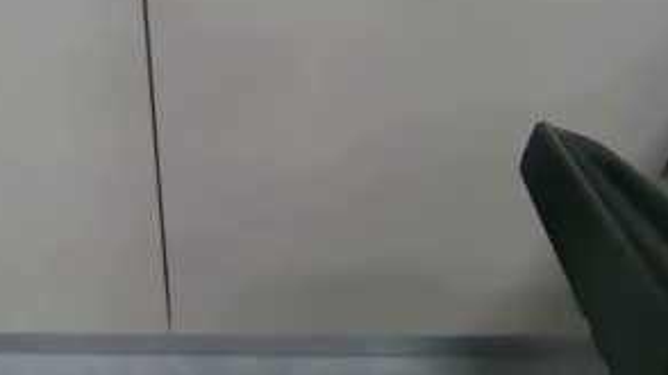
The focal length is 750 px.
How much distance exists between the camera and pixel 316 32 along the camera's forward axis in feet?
1.594

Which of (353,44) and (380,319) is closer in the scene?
(353,44)

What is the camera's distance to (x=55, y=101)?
494mm

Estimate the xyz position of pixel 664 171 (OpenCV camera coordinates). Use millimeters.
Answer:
(254, -13, 635)

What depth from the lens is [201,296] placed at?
678 millimetres

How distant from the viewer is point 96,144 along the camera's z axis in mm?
528

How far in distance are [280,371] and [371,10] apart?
1.612 ft

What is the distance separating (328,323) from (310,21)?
0.347 meters

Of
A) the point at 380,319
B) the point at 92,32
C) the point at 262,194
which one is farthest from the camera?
the point at 380,319

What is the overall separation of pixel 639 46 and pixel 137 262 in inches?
16.40

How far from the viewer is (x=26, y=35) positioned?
1.487 feet

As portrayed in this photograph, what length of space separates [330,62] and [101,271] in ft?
0.945

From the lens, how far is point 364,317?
0.730 m

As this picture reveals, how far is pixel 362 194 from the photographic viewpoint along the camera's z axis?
603mm

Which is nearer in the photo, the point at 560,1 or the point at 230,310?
the point at 560,1

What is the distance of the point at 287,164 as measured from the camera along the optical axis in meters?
0.569

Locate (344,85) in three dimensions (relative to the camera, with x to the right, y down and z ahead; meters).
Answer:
(0.004, -0.071, 0.520)

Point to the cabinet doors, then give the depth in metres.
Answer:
(387, 62), 0.511 metres
